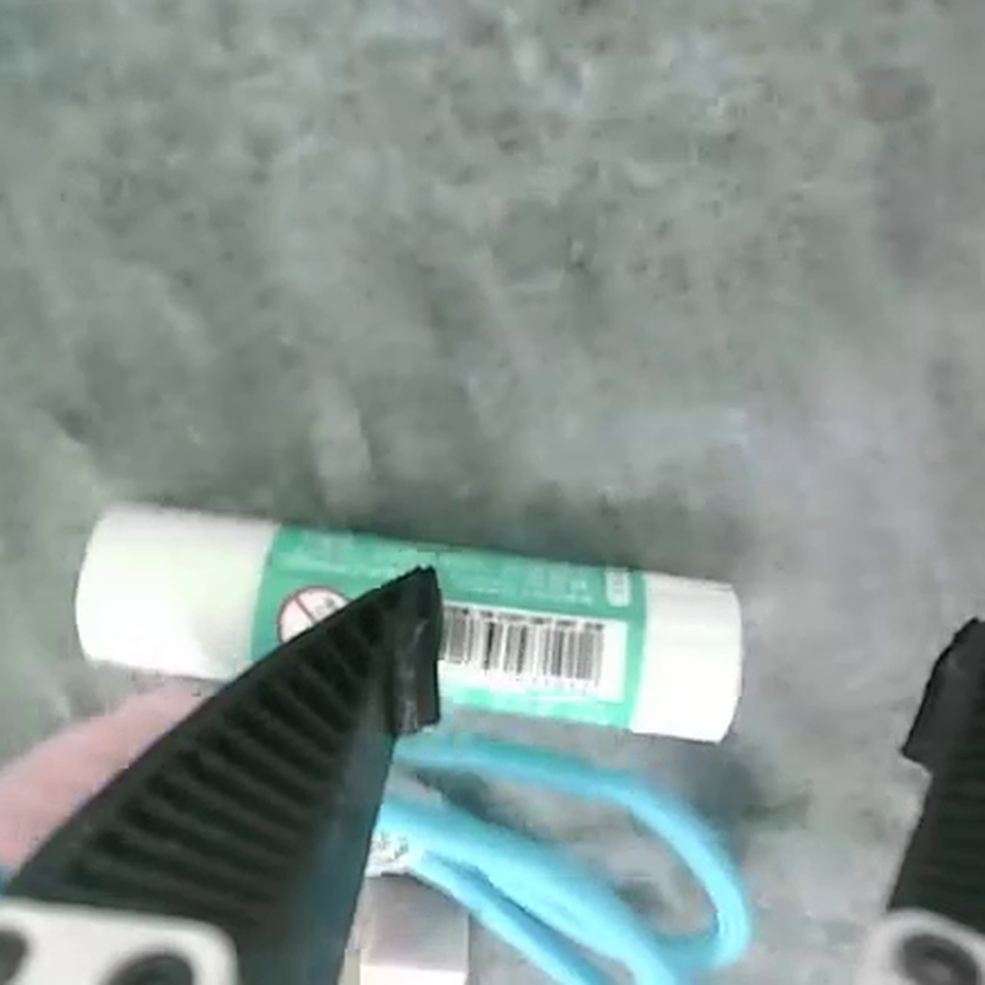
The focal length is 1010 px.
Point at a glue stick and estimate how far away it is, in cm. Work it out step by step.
Position in the image: (185, 591)
Edges: (78, 580), (740, 664)
Size in pixels = √((740 - 78)² + (664 - 580)²) = 667 px
Actual size ≈ 8.4 cm
Distance from the camera = focal length · actual size / size in pixels = 1010 · 8.4 / 667 = 12.7 cm
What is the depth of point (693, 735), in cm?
13.2
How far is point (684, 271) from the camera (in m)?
0.12
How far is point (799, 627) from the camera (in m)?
0.14
